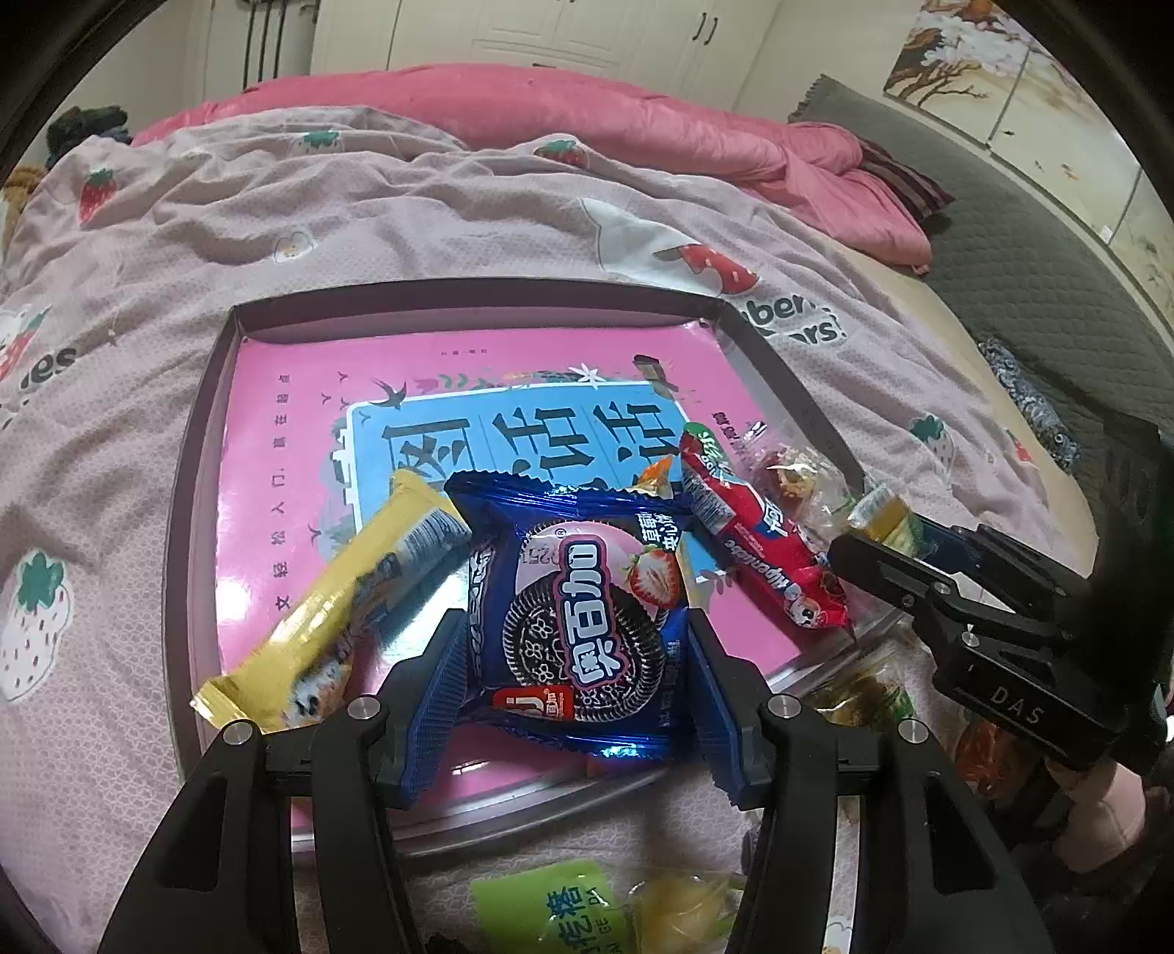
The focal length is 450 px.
- Check whether the blue cookie pack measures more than 0.034 m from side to side. (Y/N)
- Y.
- Which of the pink strawberry blanket at x=800, y=166 or the blue cookie pack is the shorter distance from the camera?
- The blue cookie pack.
